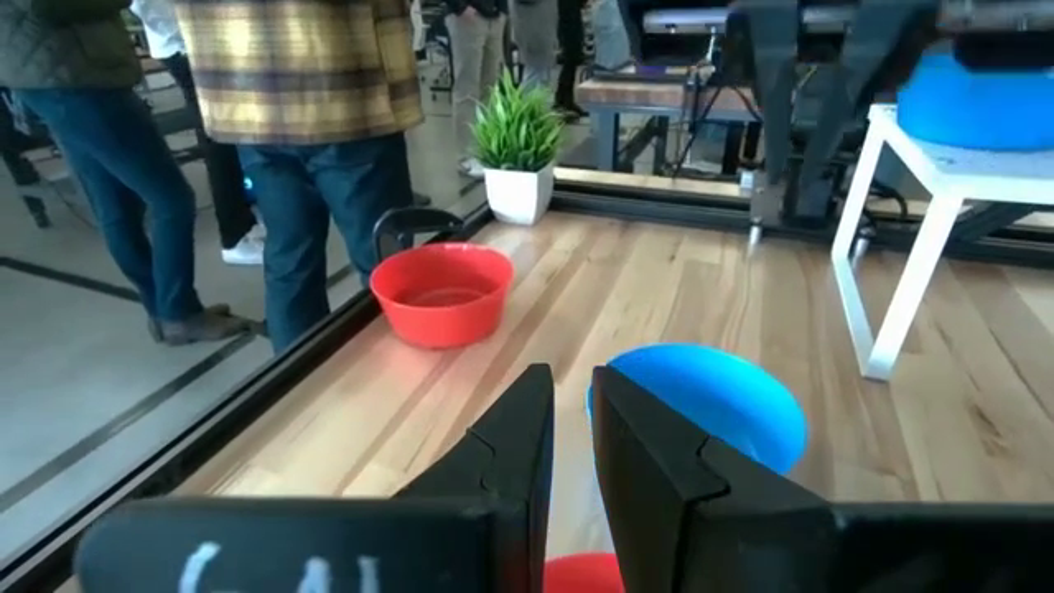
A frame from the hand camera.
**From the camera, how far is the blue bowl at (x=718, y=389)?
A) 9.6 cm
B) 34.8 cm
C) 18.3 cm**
B)

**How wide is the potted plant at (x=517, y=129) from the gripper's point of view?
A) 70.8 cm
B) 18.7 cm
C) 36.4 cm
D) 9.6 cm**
D)

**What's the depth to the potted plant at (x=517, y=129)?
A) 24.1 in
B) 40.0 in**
A)

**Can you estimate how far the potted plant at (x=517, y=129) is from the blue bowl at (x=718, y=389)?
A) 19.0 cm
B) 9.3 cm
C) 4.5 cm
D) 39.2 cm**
D)

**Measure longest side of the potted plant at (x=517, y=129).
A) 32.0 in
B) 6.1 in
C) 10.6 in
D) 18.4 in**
B)

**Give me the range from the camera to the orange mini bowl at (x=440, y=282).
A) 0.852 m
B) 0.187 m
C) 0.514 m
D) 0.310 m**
C)

